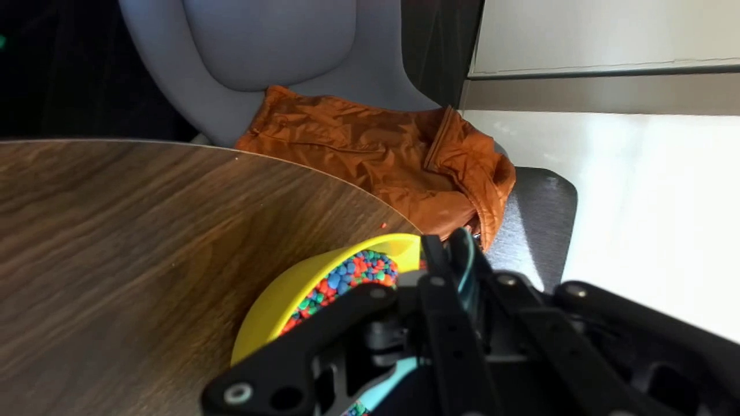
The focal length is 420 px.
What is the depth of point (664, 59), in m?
1.602
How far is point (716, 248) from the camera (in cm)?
146.7
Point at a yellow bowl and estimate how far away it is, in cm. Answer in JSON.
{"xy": [261, 309], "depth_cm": 22.7}
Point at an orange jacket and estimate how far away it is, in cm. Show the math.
Position in the image: (376, 149)
Opposite edges: (266, 93), (505, 201)
Size in pixels = sqrt((505 - 266)^2 + (201 - 93)^2) = 262 px
Actual size: about 57.1 cm
Distance from the camera = focal length * actual size / size in pixels = 420 * 57.1 / 262 = 91.5 cm
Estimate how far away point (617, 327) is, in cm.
10.8
